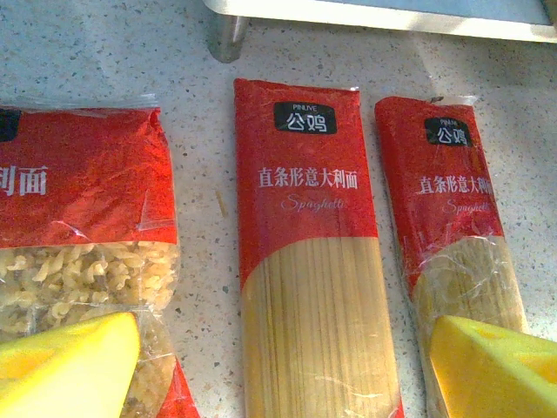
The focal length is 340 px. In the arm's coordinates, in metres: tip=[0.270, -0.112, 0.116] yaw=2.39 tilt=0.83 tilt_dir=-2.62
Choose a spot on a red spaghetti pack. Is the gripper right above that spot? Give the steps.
Red spaghetti pack: pixel (90, 250)
Going straight down, the gripper lands at: (226, 324)
Offset right in the picture ≈ -0.066 m
Offset up in the picture ≈ 0.029 m
Picture right, in the arm's axes = (cos(yaw), sin(yaw)) = (cos(2.39), sin(2.39)) = (-0.731, 0.683)
Picture up, in the arm's axes = (-sin(yaw), cos(yaw)) = (-0.683, -0.731)
Move = offset right * picture right + offset up * picture up = -0.066 * (-0.731, 0.683) + 0.029 * (-0.683, -0.731) = (0.028, -0.066) m
Target = tip + move = (0.270, -0.112) + (0.028, -0.066) = (0.298, -0.178) m
Length of the move = sqrt(0.028^2 + (-0.066)^2) = 0.072 m
Lined up (within 0.02 m)? 0.072 >= 0.02, so no
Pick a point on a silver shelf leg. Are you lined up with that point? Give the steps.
Silver shelf leg: pixel (229, 30)
Going straight down, the gripper lands at: (226, 324)
Offset right in the picture ≈ -0.014 m
Offset up in the picture ≈ 0.173 m
Picture right, in the arm's axes = (cos(yaw), sin(yaw)) = (cos(2.39), sin(2.39)) = (-0.731, 0.683)
Picture up, in the arm's axes = (-sin(yaw), cos(yaw)) = (-0.683, -0.731)
Move = offset right * picture right + offset up * picture up = -0.014 * (-0.731, 0.683) + 0.173 * (-0.683, -0.731) = (-0.108, -0.136) m
Target = tip + move = (0.270, -0.112) + (-0.108, -0.136) = (0.162, -0.248) m
Length of the move = sqrt((-0.108)^2 + (-0.136)^2) = 0.174 m
Lined up (within 0.02 m)? 0.174 >= 0.02, so no
